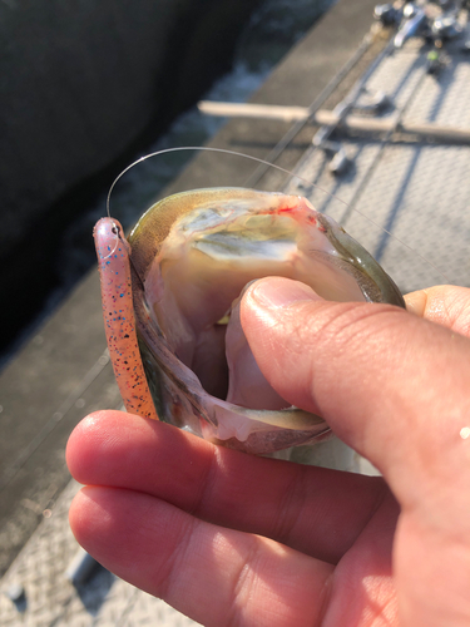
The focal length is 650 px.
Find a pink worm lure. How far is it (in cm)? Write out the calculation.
Location: (120, 316)
Endpoints: (105, 218), (138, 414)
Size in pixels = sqrt((138 - 105)^2 + (414 - 218)^2) = 199 px
Actual size: about 5.3 cm
Distance = focal length * actual size / size in pixels = 650 * 5.3 / 199 = 17.3 cm
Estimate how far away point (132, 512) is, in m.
0.198
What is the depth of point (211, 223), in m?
0.188
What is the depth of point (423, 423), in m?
0.149
